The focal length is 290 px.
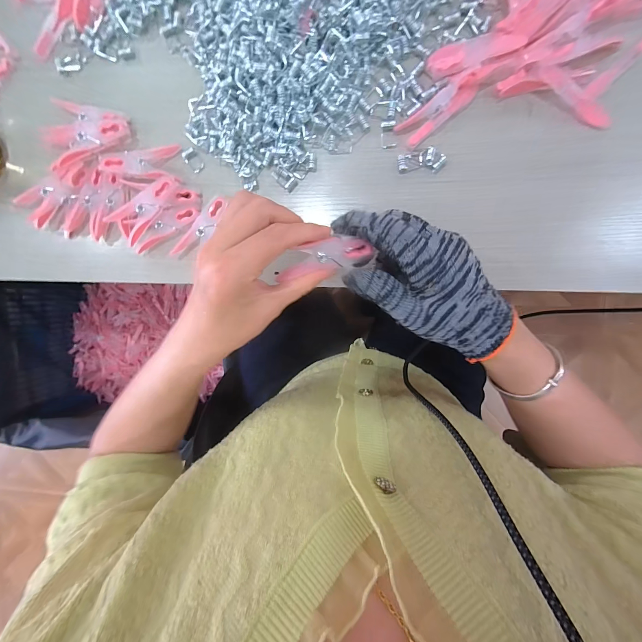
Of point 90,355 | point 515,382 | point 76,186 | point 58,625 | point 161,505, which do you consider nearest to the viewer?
point 58,625

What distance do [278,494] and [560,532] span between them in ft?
0.556

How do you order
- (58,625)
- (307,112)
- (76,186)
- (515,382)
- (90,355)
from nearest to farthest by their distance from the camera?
(58,625), (515,382), (307,112), (76,186), (90,355)

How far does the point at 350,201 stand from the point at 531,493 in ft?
0.924

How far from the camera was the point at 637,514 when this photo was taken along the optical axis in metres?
0.197

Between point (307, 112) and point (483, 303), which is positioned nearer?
point (483, 303)

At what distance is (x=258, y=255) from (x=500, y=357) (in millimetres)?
214

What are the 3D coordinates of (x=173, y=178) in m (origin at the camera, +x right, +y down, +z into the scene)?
(-0.146, -0.142, 0.287)

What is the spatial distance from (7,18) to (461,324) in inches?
20.77

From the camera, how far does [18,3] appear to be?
0.290 metres

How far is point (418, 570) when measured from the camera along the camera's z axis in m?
0.145

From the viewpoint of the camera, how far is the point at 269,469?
8.21 inches

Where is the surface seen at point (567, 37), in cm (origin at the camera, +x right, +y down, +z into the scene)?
(20.3, -23.4, 23.9)

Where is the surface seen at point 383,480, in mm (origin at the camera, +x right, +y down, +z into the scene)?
(40, 103, 186)

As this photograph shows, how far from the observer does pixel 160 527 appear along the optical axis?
18.5cm

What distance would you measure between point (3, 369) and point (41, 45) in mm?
872

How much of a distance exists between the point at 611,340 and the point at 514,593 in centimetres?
121.6

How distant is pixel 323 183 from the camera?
0.293 meters

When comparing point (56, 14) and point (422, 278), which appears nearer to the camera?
point (422, 278)

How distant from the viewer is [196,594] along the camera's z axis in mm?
150

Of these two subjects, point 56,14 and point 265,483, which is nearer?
point 265,483

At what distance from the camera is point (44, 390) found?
2.923 ft

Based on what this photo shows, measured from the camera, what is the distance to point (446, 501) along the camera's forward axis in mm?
174
